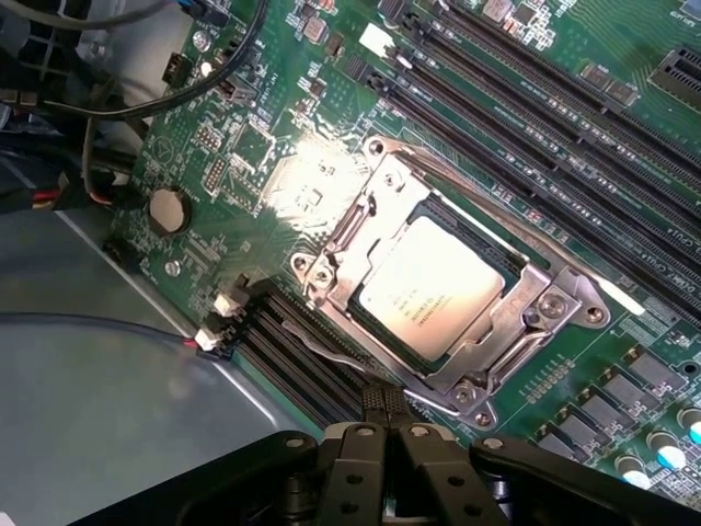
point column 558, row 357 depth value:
5.8 in.
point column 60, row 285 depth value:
7.2 in.
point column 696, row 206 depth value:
4.8 in.
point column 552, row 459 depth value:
3.7 in.
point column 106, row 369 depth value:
6.5 in.
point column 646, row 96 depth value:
4.9 in.
